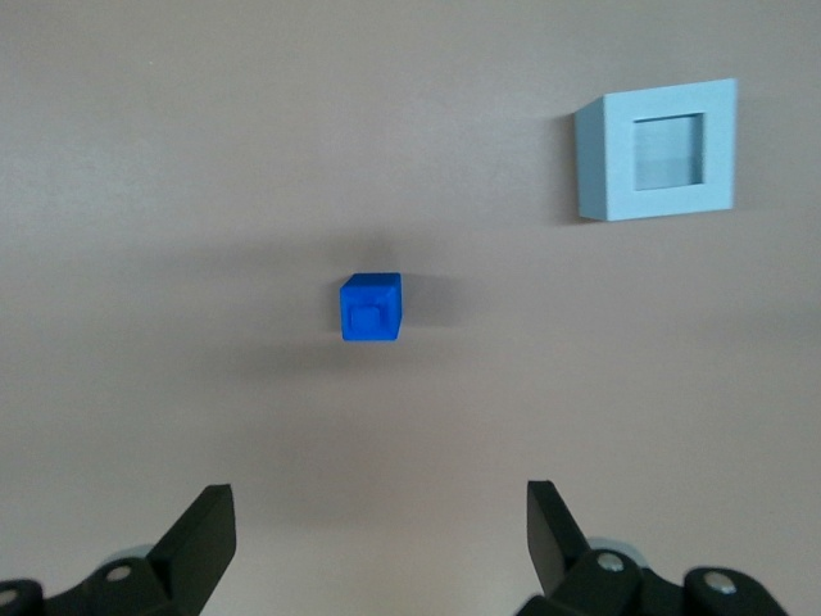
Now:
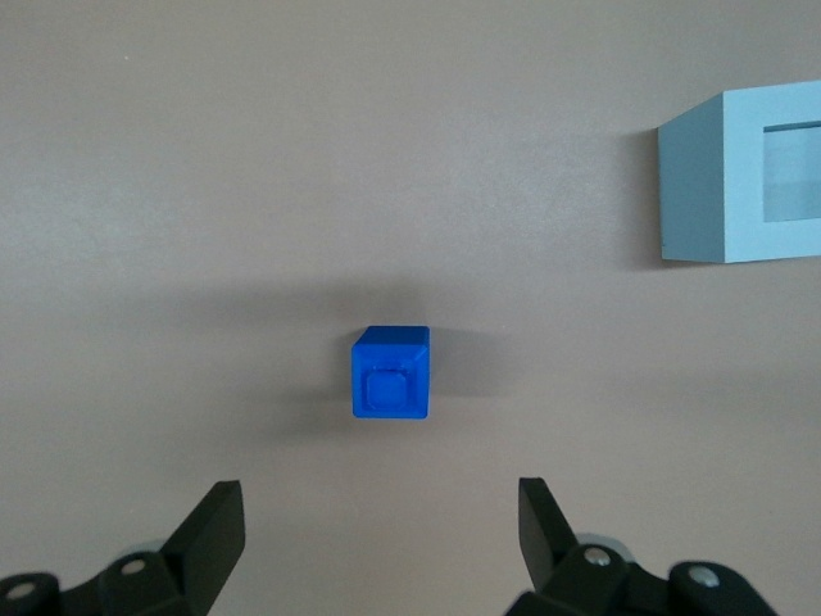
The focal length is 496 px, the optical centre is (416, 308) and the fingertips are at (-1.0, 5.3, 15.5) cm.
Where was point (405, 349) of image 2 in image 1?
[380, 289]
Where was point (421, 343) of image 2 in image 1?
[393, 284]
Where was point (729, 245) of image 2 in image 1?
[610, 208]
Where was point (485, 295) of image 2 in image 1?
[443, 247]
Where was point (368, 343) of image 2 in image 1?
[352, 286]
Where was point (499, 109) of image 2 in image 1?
[450, 100]
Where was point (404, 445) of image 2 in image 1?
[384, 364]
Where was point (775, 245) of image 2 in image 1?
[643, 208]
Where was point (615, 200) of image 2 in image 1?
[542, 171]
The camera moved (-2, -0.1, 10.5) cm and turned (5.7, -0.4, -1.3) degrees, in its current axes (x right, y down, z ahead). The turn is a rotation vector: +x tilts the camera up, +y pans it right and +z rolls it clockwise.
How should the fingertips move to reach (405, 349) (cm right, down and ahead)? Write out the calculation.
Same point in image 1: (380, 289)
Lens distortion: small
Corrected for the turn = (380, 289) rotated by (-5.7, 0.4, 1.3) degrees = (383, 338)
Shift in x = 383 - 405 = -22 px
Pixels from centre = 383 - 416 = -33 px
Depth = (focal length * move right - pixels from centre * move ahead) / shift = (496 * (-2) - (-33) * 10.5) / (-22) = (-992 - (-346.5)) / (-22) = -645.5 / (-22) = 29.3 cm
Right of the camera = (x - centre x) * depth / focal length = (405 - 416) * 29.3 / 496 = -0.6 cm
Down from the camera = (y - centre y) * depth / focal length = (349 - 308) * 29.3 / 496 = 2.4 cm
From the fingertips = (right, down, depth) - fingertips = (-0.6, 2.4, 29.3) - (-1.0, 5.3, 15.5) = (0.4, -2.9, 13.8) cm
If I closed now, would that point be between the fingertips? no
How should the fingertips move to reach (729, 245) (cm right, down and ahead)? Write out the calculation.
Same point in image 1: (610, 208)
Lens distortion: small
Corrected for the turn = (610, 208) rotated by (-5.7, 0.4, 1.3) degrees = (613, 263)
Shift in x = 613 - 729 = -116 px
Pixels from centre = 613 - 416 = 197 px
Depth = (focal length * move right - pixels from centre * move ahead) / shift = (496 * (-2) - 197 * 10.5) / (-116) = (-992 - 2068.5) / (-116) = -3060.5 / (-116) = 26.4 cm
Right of the camera ≈ 16.9 cm
Down from the camera ≈ -3.4 cm
From the fingertips = (right, down, depth) - fingertips = (16.9, -3.4, 26.4) - (-1.0, 5.3, 15.5) = (17.9, -8.7, 10.9) cm
If I closed now, would that point be between the fingertips? no
